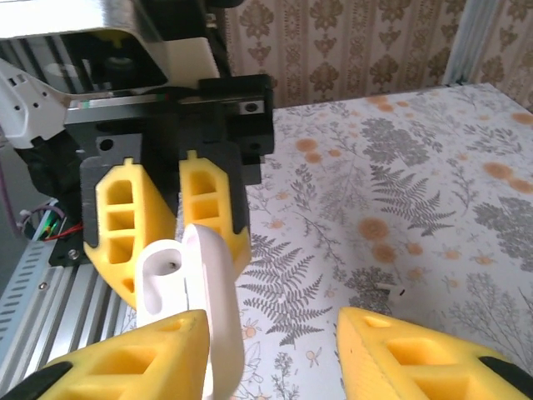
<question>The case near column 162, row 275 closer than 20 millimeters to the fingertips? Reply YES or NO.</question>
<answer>NO.</answer>
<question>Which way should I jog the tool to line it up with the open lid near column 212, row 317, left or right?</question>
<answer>left</answer>
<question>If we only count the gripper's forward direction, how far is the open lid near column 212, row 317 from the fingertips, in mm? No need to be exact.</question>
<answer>7</answer>
